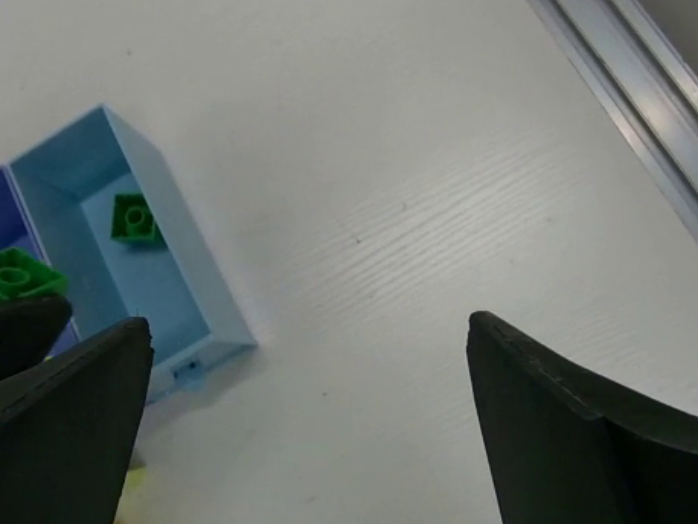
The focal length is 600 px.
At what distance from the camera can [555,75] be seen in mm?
392

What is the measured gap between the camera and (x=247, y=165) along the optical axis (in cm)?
41.6

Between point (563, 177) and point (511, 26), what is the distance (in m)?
0.111

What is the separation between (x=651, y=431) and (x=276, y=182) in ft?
1.162

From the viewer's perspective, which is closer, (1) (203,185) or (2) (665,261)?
(2) (665,261)

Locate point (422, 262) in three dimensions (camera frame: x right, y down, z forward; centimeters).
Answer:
(4.7, 0.0, 38.4)

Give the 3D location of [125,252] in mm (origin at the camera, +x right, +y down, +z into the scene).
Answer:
(-156, -7, 416)

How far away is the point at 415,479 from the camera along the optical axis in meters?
0.363

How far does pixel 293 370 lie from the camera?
386mm

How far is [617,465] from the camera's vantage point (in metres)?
0.074

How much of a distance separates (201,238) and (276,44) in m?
0.150

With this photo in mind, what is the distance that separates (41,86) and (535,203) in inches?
14.92

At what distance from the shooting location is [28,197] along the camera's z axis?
1.200 feet

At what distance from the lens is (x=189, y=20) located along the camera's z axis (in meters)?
0.446

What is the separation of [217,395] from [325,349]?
78 millimetres

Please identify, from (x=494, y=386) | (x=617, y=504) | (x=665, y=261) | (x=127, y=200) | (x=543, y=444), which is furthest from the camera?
(x=127, y=200)

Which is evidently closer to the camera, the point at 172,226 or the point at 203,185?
the point at 172,226

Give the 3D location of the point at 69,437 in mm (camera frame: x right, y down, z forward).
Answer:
(-48, 30, 102)

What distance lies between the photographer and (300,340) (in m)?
0.388

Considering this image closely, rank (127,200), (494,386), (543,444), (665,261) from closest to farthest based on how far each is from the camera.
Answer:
(543,444) < (494,386) < (665,261) < (127,200)

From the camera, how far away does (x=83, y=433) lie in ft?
0.353

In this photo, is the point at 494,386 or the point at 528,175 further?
the point at 528,175

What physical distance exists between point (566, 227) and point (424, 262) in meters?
0.089
